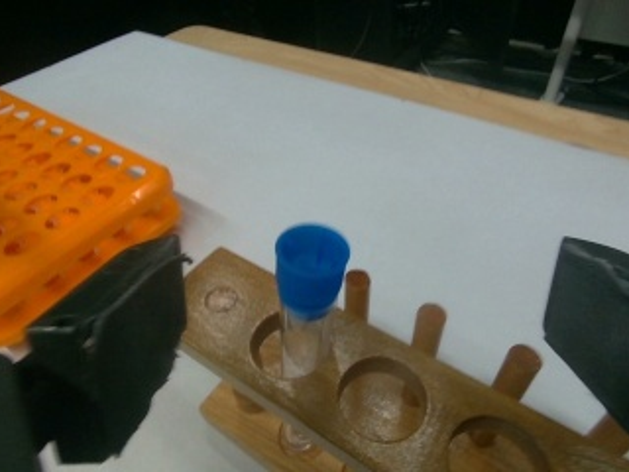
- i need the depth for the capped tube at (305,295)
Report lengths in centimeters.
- 9.4 cm.
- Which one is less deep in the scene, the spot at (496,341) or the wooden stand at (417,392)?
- The wooden stand at (417,392).
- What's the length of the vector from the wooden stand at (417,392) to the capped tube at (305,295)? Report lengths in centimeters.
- 4.4 cm.
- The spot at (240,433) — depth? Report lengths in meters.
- 0.174 m.
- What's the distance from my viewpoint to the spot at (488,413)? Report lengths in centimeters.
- 10.3 cm.
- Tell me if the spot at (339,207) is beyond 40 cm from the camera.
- No.
